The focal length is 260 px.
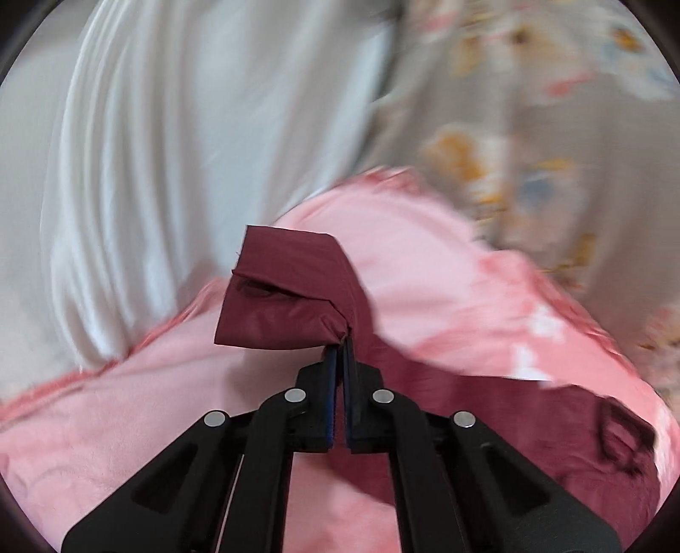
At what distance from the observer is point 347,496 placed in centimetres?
17.1

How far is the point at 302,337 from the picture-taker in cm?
11.1

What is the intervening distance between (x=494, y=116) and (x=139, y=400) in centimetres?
59.3

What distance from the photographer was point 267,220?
0.347m

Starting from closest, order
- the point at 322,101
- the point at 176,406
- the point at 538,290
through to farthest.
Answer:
the point at 176,406 → the point at 322,101 → the point at 538,290

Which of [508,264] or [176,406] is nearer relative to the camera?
[176,406]

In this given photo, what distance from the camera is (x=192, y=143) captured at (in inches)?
7.71

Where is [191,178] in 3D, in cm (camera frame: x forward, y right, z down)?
(21.7, -14.8, -9.8)

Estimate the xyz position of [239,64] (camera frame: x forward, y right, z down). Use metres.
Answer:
(0.175, -0.096, -0.203)

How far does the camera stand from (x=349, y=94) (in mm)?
304

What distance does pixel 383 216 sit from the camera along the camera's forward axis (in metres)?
0.373

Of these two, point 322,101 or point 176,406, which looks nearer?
point 176,406

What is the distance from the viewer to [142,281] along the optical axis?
0.223 meters

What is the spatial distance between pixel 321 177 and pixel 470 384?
1.165ft

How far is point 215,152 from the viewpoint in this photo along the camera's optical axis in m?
0.222

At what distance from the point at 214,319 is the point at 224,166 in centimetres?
17.1

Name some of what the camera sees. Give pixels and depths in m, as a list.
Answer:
- white curtain [148,149]: 0.161 m

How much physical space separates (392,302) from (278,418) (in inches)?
9.88
